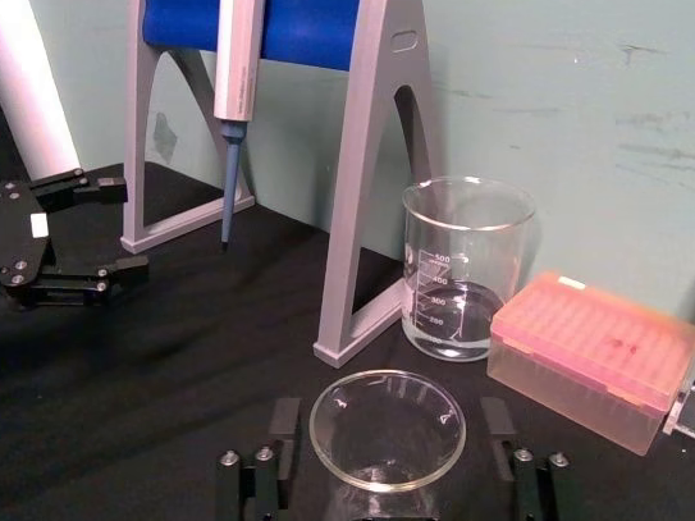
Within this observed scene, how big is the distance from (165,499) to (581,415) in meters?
0.260

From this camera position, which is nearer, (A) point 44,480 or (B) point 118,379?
(A) point 44,480

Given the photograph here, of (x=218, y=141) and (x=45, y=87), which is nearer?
(x=218, y=141)

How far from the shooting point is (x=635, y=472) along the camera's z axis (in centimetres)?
29.3

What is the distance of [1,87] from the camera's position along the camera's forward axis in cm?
87.6

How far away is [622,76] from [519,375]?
8.27 inches

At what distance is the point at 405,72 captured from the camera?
32.8 cm

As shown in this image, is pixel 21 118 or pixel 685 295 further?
pixel 21 118

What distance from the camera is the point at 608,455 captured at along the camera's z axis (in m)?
0.306

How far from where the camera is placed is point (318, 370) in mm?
378

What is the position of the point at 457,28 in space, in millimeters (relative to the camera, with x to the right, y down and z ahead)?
(84, -176, 377)

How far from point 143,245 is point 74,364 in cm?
17.7

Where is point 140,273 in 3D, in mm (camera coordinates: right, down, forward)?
(-128, 8, 316)

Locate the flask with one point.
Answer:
[388,432]

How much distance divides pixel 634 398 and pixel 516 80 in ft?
0.756

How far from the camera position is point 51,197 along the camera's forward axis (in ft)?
1.114

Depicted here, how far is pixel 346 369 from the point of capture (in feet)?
1.246

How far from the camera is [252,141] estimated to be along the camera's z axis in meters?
0.603
